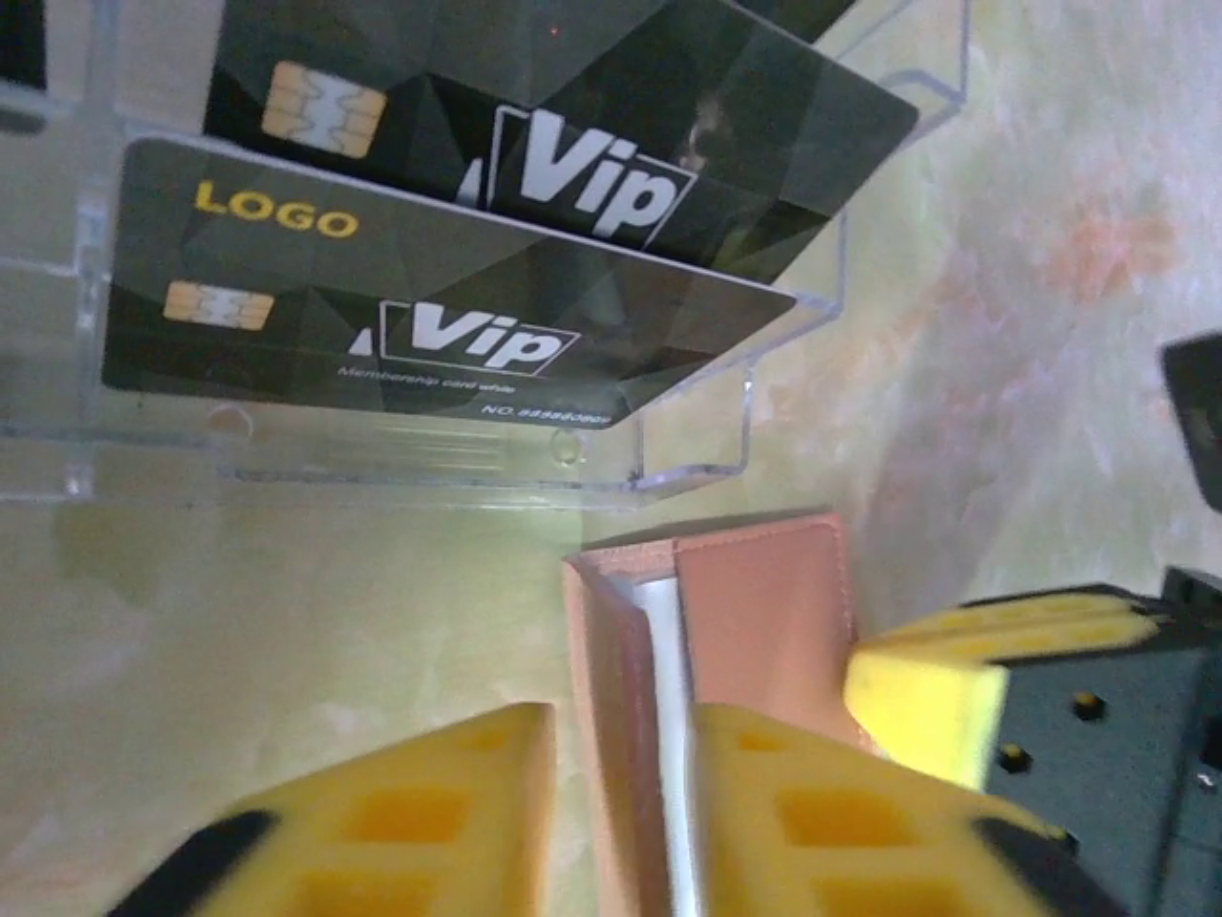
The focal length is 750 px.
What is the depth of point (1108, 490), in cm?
29.7
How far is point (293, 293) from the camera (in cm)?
8.9
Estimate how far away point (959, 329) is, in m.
0.241
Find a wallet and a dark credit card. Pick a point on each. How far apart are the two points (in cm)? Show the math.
Wallet: pixel (760, 591), depth ~ 17.1 cm
Dark credit card: pixel (270, 281), depth ~ 8.6 cm
Offset across the image ~ 8.9 cm
Depth offset = 17.1 - 8.6 = 8.5 cm
Total distance = sqrt(offset across the image**2 + depth offset**2) = sqrt(8.9**2 + 8.5**2) = 12.3 cm
